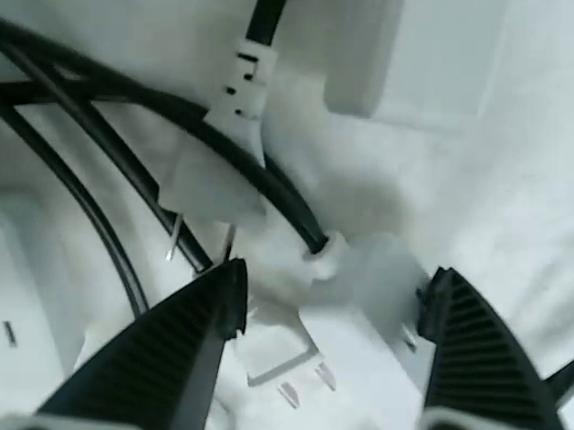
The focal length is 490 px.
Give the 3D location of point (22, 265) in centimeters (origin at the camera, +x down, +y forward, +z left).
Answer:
(1.3, 12.6, 6.8)

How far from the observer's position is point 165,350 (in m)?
0.096

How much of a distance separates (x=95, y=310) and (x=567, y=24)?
14.1 centimetres

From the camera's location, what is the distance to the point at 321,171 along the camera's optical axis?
123mm

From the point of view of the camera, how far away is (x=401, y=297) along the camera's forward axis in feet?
0.421

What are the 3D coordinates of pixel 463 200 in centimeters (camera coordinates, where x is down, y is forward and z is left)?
(-0.4, 12.6, -4.5)

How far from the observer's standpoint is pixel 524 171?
0.122m

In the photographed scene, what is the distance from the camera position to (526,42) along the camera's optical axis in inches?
4.32

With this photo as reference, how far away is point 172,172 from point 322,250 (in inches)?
1.63

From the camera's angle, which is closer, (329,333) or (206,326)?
(206,326)

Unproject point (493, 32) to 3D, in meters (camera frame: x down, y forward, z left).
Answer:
(-0.036, 0.099, -0.041)

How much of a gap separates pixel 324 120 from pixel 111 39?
52 mm

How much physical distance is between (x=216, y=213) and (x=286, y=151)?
23 millimetres

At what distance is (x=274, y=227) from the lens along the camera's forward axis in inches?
5.06

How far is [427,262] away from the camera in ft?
0.438

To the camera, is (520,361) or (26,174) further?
(26,174)

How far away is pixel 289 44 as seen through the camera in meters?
0.110

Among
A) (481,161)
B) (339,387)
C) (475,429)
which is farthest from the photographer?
(339,387)

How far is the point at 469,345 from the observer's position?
0.324 feet

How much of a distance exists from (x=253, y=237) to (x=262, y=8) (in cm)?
5.7

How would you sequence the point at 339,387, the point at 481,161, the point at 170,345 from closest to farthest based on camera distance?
the point at 170,345 → the point at 481,161 → the point at 339,387

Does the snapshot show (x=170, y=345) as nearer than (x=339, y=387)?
Yes

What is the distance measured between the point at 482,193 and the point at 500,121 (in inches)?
0.71
